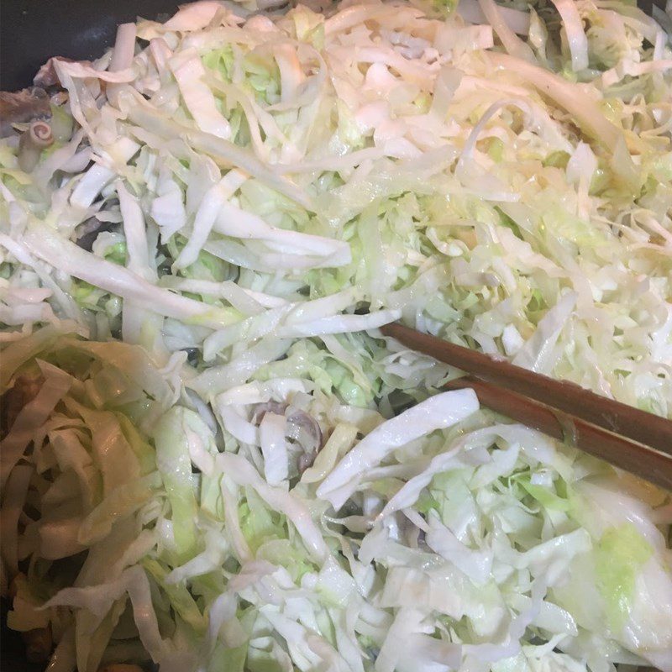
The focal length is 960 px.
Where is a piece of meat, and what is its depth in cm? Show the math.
Position in the image: (296, 430)
Edge pixels: (268, 401), (317, 454)
Apparent size = sqrt((317 - 268)^2 + (454 - 401)^2) = 72 px
Physical size ≈ 2.0 cm
Depth = focal length * physical size / apparent size = 960 * 2.0 / 72 = 26.7 cm
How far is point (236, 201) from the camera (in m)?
0.275
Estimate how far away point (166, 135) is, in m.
0.274
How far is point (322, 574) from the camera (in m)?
0.255
